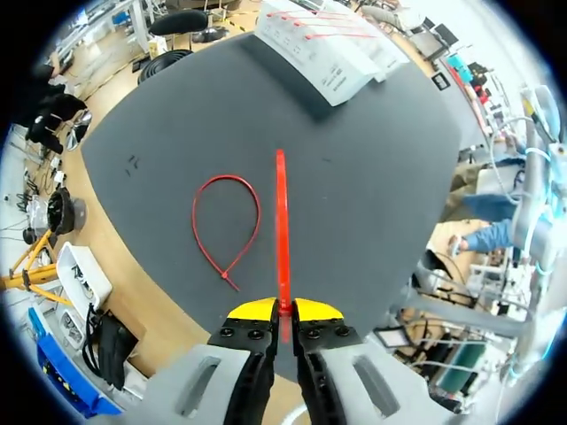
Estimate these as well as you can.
pixel (x=170, y=329) or pixel (x=177, y=205) in front: Pixel (x=177, y=205).
pixel (x=358, y=261) distance from lens: 31.1 cm.
pixel (x=313, y=328) range from camera: 6.8 cm.
closer: pixel (x=386, y=212) or pixel (x=365, y=79): Pixel (x=365, y=79).
depth of pixel (x=371, y=127): 33.7 cm.
pixel (x=313, y=328) to pixel (x=177, y=205) dist: 24.1 cm.
